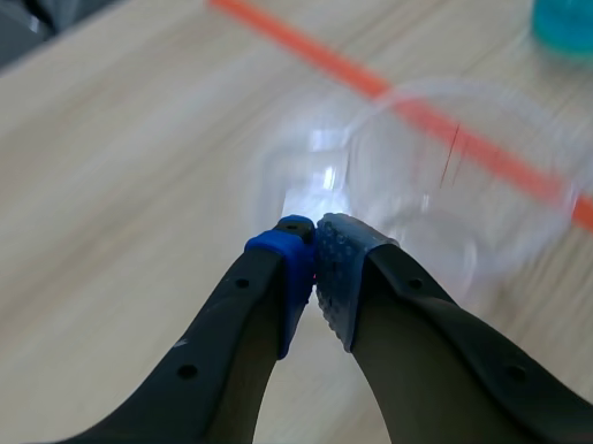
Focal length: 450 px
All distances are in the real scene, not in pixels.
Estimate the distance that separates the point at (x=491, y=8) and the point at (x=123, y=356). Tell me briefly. Estimated: 0.368 m.
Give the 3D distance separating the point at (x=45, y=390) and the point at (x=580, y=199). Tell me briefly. I get 0.319 m.
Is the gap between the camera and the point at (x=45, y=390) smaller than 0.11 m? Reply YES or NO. NO
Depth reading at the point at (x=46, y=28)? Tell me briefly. Approximately 0.710 m.
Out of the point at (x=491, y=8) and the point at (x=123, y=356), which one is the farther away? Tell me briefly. The farther one is the point at (x=491, y=8).
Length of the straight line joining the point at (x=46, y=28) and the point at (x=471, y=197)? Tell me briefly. Somewhere around 0.734 m.
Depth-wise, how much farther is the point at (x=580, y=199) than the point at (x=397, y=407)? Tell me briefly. By about 0.180 m.
